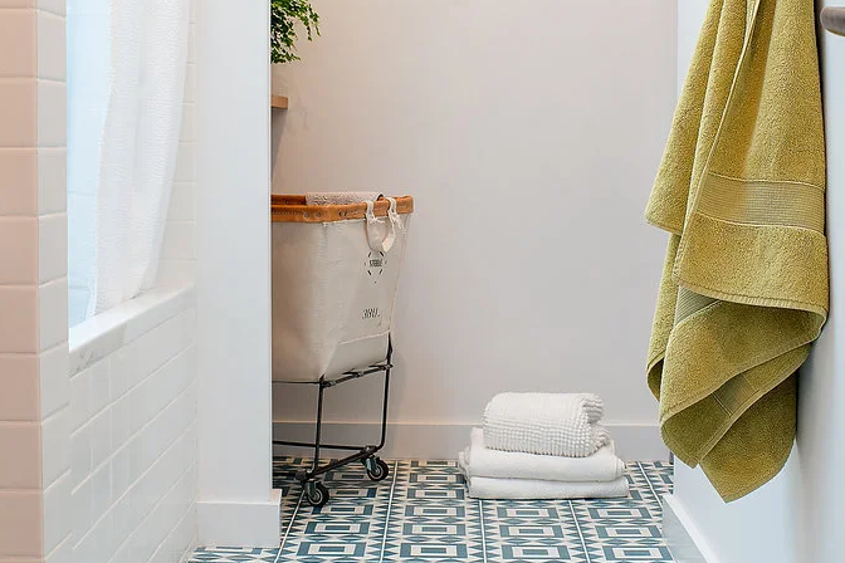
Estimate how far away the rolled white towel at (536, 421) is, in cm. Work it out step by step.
Edges: (482, 424), (600, 425)
Real span ~ 27.9 cm
Apparent span = sqrt((600 - 482)**2 + (425 - 424)**2) = 118 px
Focal length ~ 1540 px
Depth = focal length * real span / apparent span = 1540 * 27.9 / 118 = 364.1 cm
